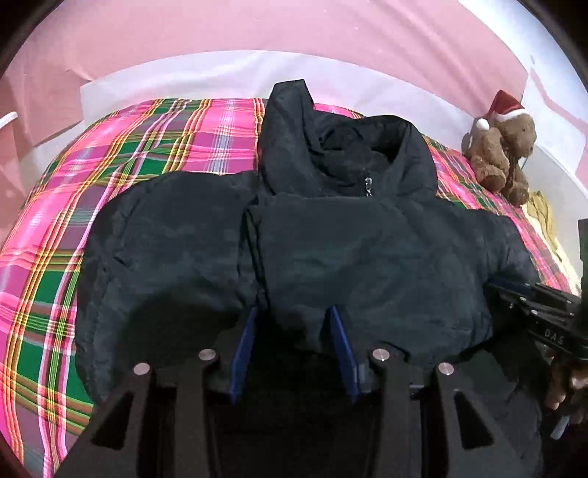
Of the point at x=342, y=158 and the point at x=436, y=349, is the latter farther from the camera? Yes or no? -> No.
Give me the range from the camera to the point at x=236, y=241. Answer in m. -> About 0.126 m.
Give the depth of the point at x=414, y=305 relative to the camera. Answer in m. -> About 0.121 m.
